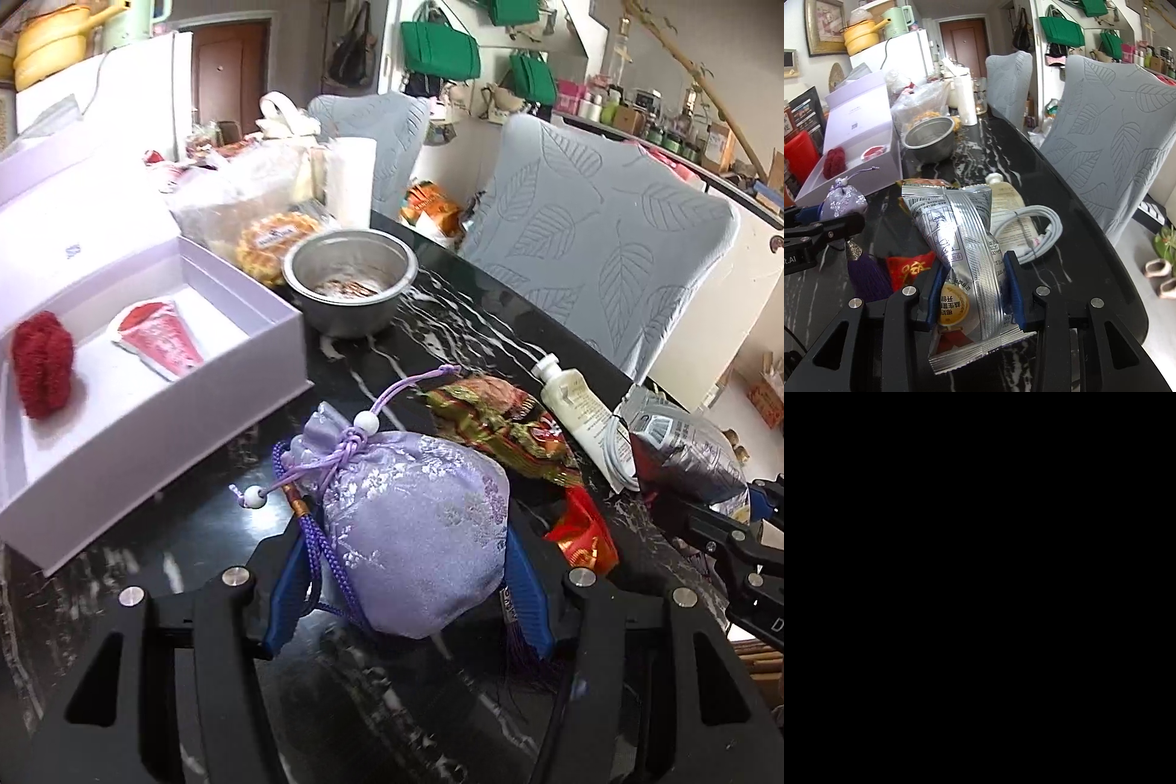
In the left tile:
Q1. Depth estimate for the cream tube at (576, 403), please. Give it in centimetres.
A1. 22.5 centimetres.

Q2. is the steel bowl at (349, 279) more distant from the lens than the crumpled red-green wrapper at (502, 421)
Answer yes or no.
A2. Yes.

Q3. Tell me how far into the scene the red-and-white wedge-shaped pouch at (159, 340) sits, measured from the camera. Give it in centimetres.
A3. 25.1 centimetres.

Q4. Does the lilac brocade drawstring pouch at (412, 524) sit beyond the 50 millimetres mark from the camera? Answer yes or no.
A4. Yes.

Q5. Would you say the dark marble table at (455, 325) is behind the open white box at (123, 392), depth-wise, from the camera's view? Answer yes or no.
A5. Yes.

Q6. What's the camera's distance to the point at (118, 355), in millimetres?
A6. 252 millimetres.

